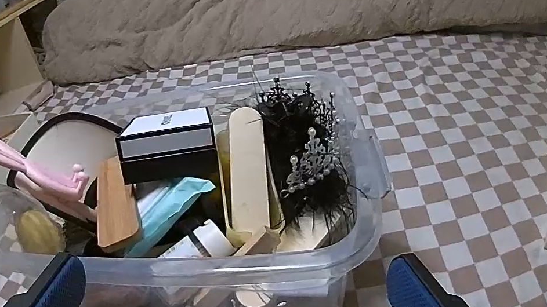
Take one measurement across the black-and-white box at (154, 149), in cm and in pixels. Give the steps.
Real size ≈ 9.5 cm
Opposite edges: (117, 155), (215, 141)
Apparent size = √((215 - 117)² + (155 - 141)²) = 99 px
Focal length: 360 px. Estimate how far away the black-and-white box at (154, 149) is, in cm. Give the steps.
Depth = focal length · real size / apparent size = 360 · 9.5 / 99 = 34.5 cm
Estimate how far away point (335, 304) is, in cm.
30.6
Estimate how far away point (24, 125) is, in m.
0.675
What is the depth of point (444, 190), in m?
0.462
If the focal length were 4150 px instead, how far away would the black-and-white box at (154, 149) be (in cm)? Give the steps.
Depth = focal length · real size / apparent size = 4150 · 9.5 / 99 = 398.2 cm
